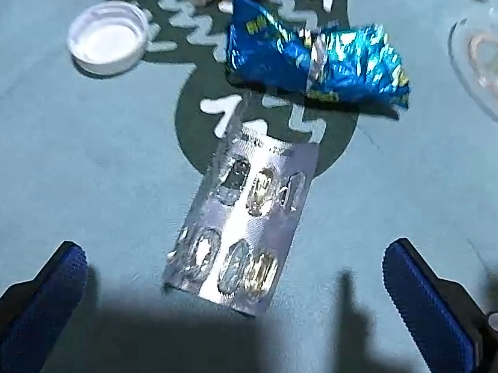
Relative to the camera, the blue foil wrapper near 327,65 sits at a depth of 15.4 cm.
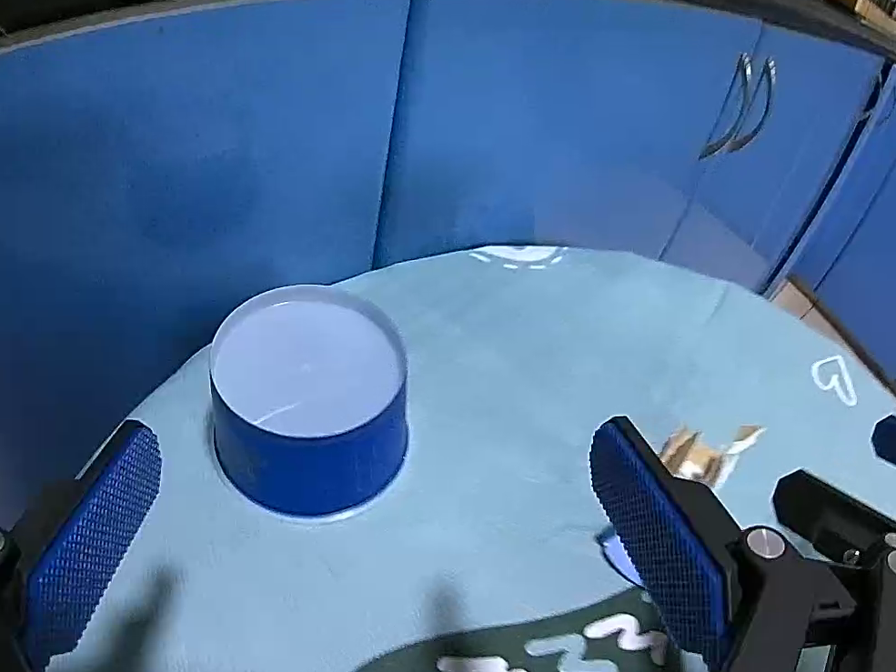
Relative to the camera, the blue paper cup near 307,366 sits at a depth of 19.1 cm.
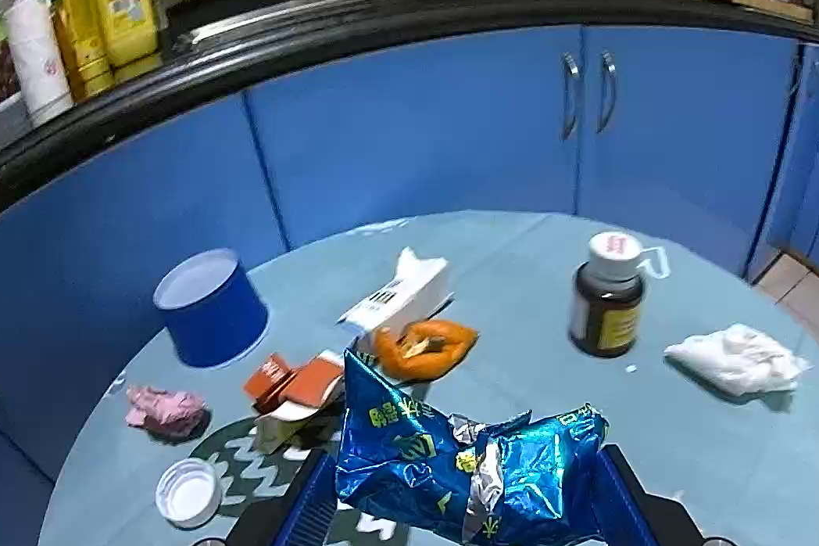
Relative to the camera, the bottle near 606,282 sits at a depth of 26.5 cm.
